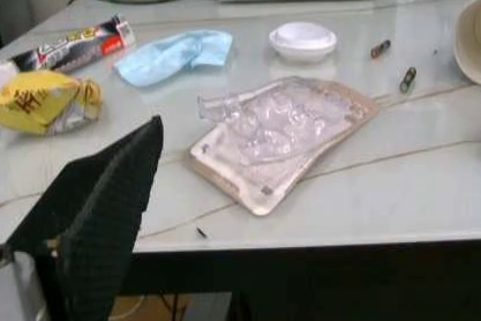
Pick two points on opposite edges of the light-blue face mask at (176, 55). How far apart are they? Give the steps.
Real size ≈ 14.8 cm
Edges: (117, 72), (231, 41)
Apparent size = sqrt((231 - 117)^2 + (72 - 41)^2) = 118 px
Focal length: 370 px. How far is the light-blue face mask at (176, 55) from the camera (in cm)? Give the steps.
Distance from the camera = focal length * real size / apparent size = 370 * 14.8 / 118 = 46.4 cm
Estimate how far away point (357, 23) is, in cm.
61.4
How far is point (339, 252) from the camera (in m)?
0.26
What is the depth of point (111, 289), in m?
0.09
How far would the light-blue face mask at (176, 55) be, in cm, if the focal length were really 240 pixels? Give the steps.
Distance from the camera = focal length * real size / apparent size = 240 * 14.8 / 118 = 30.1 cm
